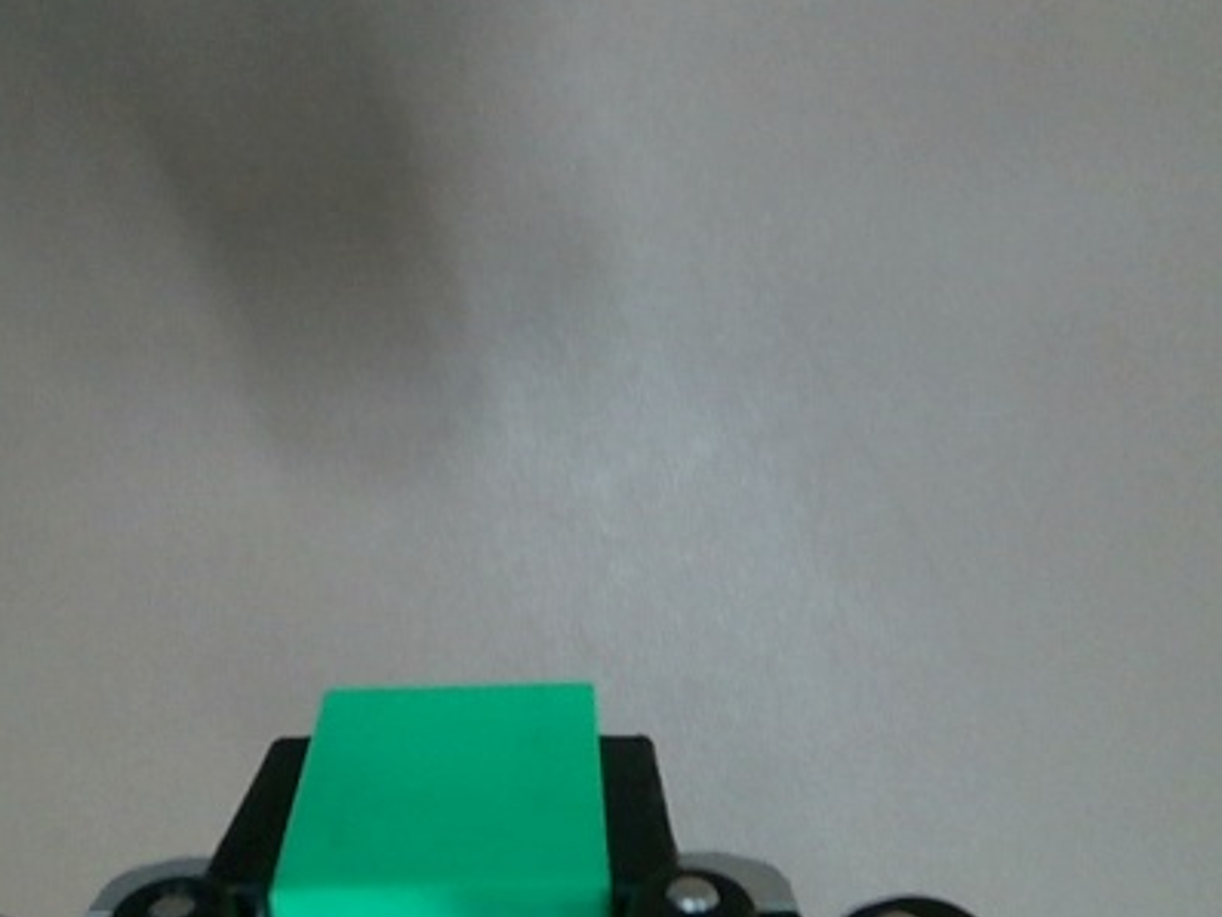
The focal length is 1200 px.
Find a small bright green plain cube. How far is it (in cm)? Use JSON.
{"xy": [441, 884], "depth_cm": 11.7}
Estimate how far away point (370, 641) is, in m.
0.279
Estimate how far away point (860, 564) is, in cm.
28.3
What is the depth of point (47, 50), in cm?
24.1
